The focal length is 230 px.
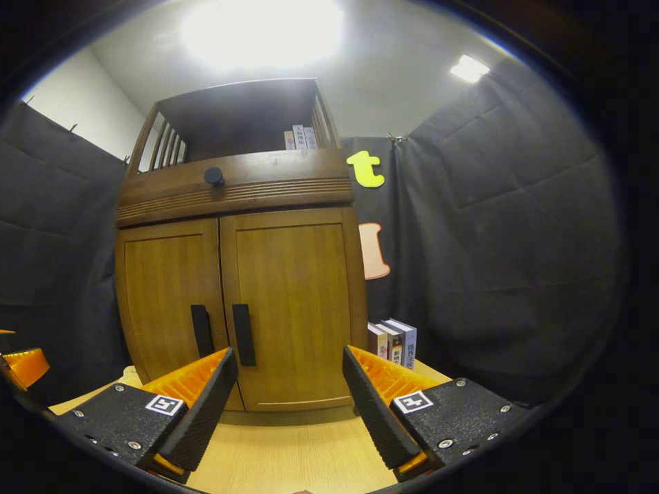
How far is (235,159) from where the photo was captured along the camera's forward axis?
0.413m

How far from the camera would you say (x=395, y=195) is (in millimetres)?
1224

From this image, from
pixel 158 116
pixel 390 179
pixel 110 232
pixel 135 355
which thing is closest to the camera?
pixel 135 355

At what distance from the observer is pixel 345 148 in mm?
1270

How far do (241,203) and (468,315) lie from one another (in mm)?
893

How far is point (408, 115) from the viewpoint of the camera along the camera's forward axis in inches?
53.90

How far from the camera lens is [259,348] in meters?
0.376

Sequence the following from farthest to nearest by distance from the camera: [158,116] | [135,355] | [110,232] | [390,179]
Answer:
[390,179]
[110,232]
[158,116]
[135,355]

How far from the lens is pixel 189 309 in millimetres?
348

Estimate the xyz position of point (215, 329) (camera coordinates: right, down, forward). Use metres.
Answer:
(-0.215, 0.184, 0.356)

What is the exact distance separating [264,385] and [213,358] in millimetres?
366

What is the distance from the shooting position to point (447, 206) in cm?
87.2

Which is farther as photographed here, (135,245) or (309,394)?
(309,394)

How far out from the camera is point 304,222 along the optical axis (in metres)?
0.422

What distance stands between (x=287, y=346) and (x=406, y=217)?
1021 millimetres

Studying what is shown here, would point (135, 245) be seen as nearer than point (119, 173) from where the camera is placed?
Yes

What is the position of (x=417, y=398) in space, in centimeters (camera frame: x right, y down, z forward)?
(4.2, 7.1, 6.8)

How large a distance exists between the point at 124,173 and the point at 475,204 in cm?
181.1

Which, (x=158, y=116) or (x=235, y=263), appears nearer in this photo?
(x=235, y=263)

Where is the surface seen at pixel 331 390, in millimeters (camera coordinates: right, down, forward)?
(23, 366, 401)

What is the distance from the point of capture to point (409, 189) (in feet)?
3.706

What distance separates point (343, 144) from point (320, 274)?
1.185 m

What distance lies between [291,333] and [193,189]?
15.39 inches
